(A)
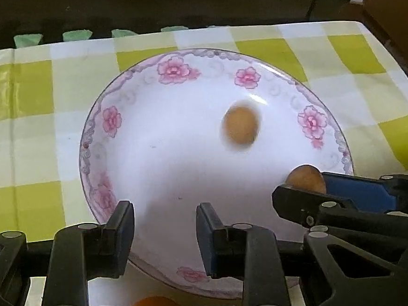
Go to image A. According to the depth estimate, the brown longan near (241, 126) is 0.25 metres from the camera.
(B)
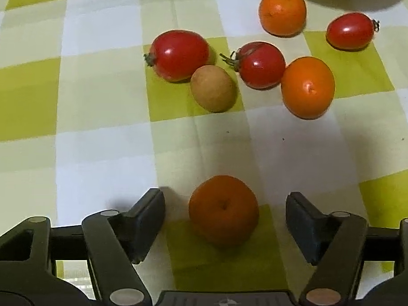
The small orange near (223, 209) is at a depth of 0.14 metres.
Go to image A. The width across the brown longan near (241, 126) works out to 0.03 metres.
